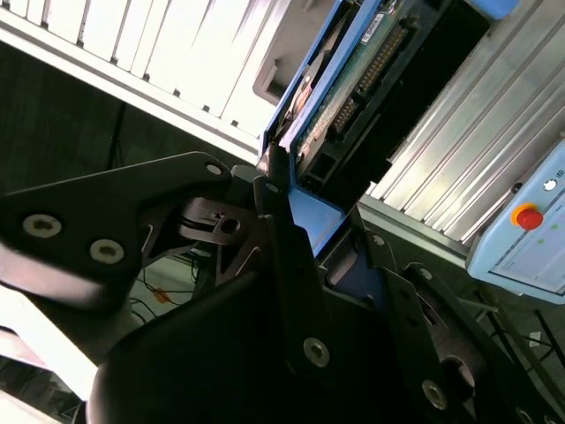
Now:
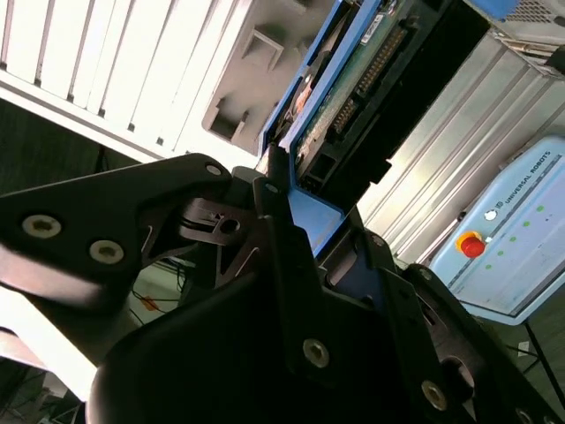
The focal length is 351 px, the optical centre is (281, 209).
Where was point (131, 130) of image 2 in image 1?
[177, 95]
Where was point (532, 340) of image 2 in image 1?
[545, 330]
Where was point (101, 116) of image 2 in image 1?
[146, 80]
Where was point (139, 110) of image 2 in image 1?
[186, 76]
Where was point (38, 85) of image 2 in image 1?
[80, 46]
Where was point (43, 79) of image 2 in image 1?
[85, 39]
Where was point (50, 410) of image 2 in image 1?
[58, 405]
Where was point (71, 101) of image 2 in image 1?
[114, 63]
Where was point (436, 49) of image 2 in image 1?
moved
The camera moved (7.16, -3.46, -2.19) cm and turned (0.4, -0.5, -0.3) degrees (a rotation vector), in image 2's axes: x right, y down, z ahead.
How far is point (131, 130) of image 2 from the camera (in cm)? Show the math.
Same point in image 1: (177, 95)
Lens distortion: small
Without the rotation = (177, 95) rotated by (-0.4, 0.5, 0.3) degrees = (181, 97)
Disparity in x = 181 − 131 = 50 px
Pixels from centre = 181 − 281 = -100 px
Depth = (focal length × move right − pixels from centre × move ahead) / disparity = (351 × 7.16 − (-100) × (-2.19)) / 50 = (2513.16 − 219) / 50 = 2294.16 / 50 = 45.9 cm
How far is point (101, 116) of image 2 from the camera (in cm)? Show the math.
Same point in image 1: (146, 80)
Lens distortion: small
Without the rotation = (146, 80) rotated by (-0.4, 0.5, 0.3) degrees = (151, 83)
Disparity in x = 151 − 101 = 50 px
Pixels from centre = 151 − 281 = -130 px
Depth = (focal length × move right − pixels from centre × move ahead) / disparity = (351 × 7.16 − (-130) × (-2.19)) / 50 = (2513.16 − 284.7) / 50 = 2228.46 / 50 = 44.6 cm
